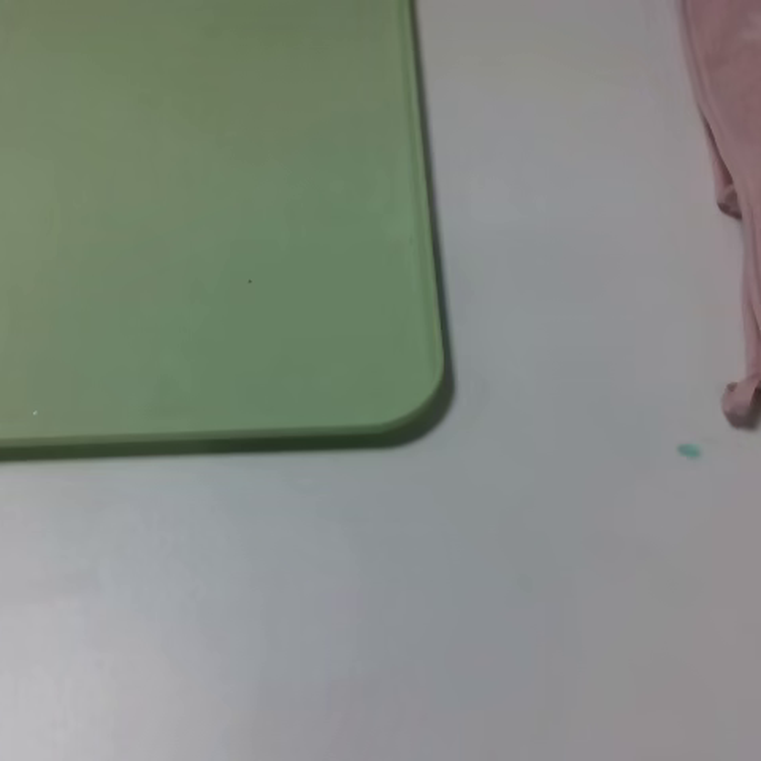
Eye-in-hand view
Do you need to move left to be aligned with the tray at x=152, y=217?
Yes
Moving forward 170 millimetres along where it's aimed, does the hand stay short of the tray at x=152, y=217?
Yes
